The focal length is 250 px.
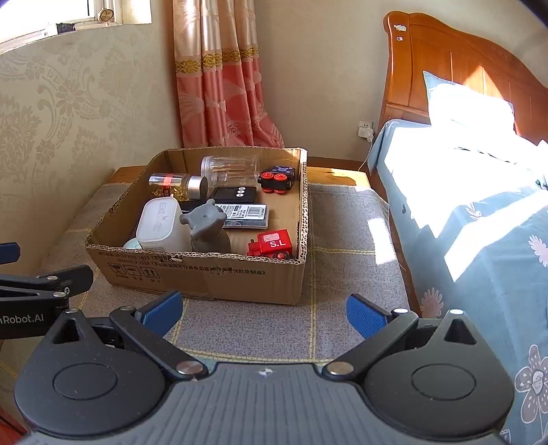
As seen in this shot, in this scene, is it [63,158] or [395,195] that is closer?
[63,158]

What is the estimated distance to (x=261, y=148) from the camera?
0.410m

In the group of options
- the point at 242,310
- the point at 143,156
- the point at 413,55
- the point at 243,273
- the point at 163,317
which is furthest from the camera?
the point at 413,55

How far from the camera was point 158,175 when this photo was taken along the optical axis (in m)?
0.375

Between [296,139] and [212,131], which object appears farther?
[296,139]

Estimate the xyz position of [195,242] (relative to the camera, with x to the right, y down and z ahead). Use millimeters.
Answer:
(-75, 8, 265)

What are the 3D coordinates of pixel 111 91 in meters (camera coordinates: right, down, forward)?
(-0.370, -0.342, 0.455)

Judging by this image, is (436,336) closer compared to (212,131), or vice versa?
(436,336)

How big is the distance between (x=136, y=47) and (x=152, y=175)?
0.466 metres

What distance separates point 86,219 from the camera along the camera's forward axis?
1.272 feet

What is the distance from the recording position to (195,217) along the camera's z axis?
26.2 centimetres

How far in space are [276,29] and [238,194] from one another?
1181 mm

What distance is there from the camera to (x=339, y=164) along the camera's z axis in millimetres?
1495

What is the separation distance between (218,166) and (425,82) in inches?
47.96

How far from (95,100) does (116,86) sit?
91 mm

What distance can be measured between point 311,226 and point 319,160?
4.100 ft

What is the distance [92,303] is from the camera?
0.278 metres

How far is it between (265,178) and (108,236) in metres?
0.250

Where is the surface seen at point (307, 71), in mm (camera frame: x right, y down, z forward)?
(226, -884, 1161)

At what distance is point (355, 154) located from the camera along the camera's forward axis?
1.479 metres

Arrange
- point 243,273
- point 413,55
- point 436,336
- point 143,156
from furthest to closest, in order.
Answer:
point 413,55
point 143,156
point 243,273
point 436,336

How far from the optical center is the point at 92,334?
0.210 ft

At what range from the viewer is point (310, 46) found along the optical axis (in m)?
1.059
